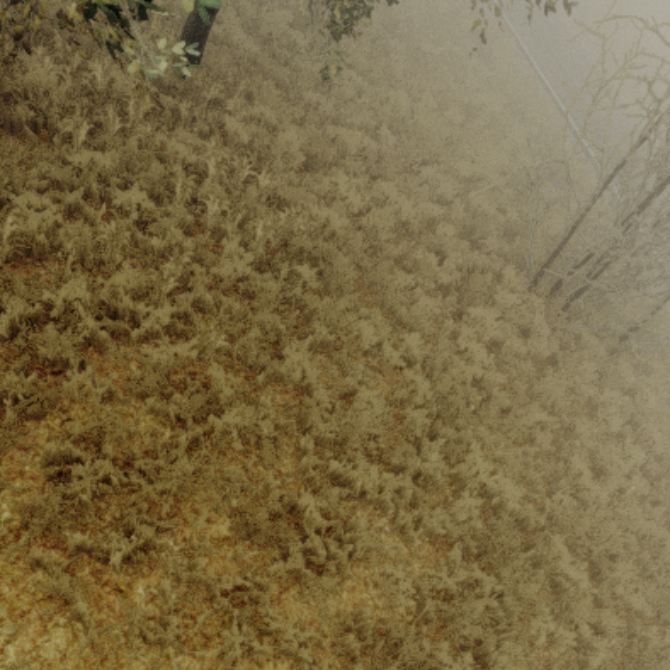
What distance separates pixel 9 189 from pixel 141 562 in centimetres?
458

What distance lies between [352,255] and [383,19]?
1066 cm

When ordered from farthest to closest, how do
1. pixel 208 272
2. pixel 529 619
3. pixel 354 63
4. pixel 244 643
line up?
pixel 354 63
pixel 208 272
pixel 529 619
pixel 244 643

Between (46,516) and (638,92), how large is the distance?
34788mm

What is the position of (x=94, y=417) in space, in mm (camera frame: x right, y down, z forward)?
(-2391, 867, 5677)

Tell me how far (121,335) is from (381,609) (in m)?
4.29

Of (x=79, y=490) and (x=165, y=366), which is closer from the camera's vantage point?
(x=79, y=490)

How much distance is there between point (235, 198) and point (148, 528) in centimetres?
574

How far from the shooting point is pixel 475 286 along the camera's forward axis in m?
9.76

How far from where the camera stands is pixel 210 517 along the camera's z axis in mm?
5618

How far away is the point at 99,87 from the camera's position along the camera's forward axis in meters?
8.75

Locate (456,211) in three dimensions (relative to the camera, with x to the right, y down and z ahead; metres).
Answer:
(2.52, -2.45, 11.35)

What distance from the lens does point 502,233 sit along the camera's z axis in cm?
1208

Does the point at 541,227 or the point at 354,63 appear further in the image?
the point at 354,63

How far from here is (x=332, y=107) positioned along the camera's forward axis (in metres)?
12.7

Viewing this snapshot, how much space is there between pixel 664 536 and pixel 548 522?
2133 millimetres

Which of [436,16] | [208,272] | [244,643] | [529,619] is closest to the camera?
[244,643]

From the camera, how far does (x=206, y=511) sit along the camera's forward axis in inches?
206

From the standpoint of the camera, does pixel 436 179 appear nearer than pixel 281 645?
No

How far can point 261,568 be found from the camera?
546 centimetres

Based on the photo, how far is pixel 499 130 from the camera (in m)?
15.9

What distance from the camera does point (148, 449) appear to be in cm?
580
